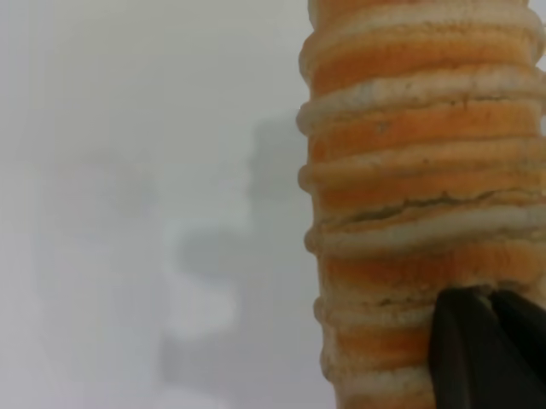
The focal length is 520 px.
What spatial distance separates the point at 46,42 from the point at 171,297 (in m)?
0.174

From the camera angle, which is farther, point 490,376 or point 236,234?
point 236,234

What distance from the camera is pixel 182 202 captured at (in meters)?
0.313

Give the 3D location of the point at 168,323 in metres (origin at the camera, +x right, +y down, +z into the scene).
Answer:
(-0.064, 0.065, 0.303)

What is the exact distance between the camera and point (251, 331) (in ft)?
0.997

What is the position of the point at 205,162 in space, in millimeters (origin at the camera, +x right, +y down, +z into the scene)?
(-45, -29, 316)

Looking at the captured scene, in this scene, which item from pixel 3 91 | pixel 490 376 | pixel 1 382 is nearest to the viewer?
pixel 490 376

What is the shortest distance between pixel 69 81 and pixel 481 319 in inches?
11.37

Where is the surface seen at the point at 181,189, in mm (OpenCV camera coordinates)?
(-59, -13, 314)

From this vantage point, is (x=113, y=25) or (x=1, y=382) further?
(x=113, y=25)

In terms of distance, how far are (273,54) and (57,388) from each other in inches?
9.19

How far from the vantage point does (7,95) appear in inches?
12.50

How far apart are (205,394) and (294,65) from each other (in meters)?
0.204

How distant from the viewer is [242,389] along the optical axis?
299 millimetres

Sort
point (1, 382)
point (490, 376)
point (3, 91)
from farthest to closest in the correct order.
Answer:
1. point (3, 91)
2. point (1, 382)
3. point (490, 376)

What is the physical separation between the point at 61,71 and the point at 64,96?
16mm

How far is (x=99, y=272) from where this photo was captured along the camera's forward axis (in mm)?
305

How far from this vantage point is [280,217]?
1.029 feet

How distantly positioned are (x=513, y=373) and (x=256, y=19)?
0.941ft

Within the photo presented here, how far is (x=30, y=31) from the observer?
1.059ft

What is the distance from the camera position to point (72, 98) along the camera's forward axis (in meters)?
0.319

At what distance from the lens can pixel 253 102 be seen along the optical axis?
12.69 inches
